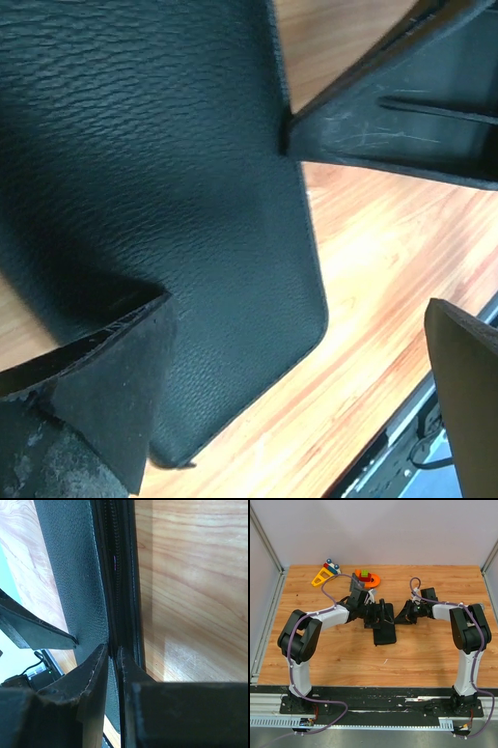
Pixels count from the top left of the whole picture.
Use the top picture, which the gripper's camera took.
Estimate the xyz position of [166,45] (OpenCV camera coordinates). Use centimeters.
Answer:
(-2.4, -5.9, 13.5)

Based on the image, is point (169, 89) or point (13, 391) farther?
point (169, 89)

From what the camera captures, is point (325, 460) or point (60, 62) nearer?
point (60, 62)

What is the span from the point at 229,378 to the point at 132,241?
8.8cm

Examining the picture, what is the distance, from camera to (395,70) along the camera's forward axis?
0.140m

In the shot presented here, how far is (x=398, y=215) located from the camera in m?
0.283

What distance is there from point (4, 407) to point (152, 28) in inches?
4.19

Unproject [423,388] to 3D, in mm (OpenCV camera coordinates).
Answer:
(172, 138, 424)

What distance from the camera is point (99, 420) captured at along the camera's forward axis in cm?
9.5

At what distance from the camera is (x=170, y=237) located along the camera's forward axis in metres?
0.156

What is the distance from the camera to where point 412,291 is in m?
0.336

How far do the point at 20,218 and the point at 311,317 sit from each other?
0.493ft

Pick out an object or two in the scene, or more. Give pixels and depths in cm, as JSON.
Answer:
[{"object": "leather", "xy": [116, 155], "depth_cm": 13.6}]

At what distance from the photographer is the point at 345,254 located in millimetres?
258

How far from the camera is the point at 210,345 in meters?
0.188

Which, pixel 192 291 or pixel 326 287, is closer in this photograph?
pixel 192 291

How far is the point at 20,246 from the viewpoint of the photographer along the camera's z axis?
132 mm

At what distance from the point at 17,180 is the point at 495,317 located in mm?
538
